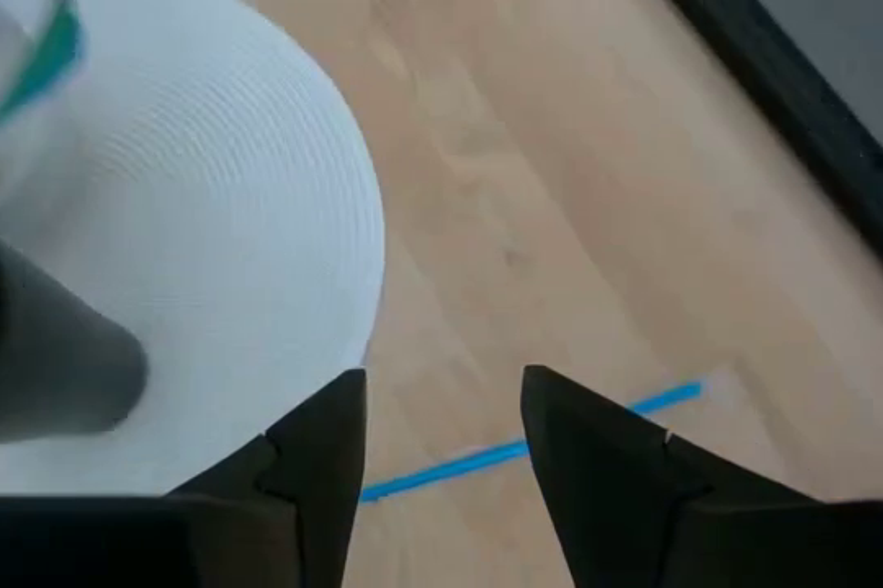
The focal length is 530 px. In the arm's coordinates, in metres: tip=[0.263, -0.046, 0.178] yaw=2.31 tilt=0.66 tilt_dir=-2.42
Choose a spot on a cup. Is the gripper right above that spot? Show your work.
Cup: pixel (2, 366)
Where the gripper would land: (406, 430)
Error right in the picture ≈ -0.123 m
Error up in the picture ≈ 0.011 m
Picture right, in the arm's axes = (cos(yaw), sin(yaw)) = (cos(2.31), sin(2.31)) = (-0.674, 0.739)
Picture up, in the arm's axes = (-sin(yaw), cos(yaw)) = (-0.739, -0.674)
Move = error right · picture right + error up · picture up = -0.123 · (-0.674, 0.739) + 0.011 · (-0.739, -0.674) = (0.075, -0.098) m
New position = tip + move = (0.263, -0.046) + (0.075, -0.098) = (0.338, -0.144) m
Length of the move = √(0.075² + (-0.098)²) = 0.123 m
Lined up (within 0.02 m)? 0.123 ≥ 0.02, so no
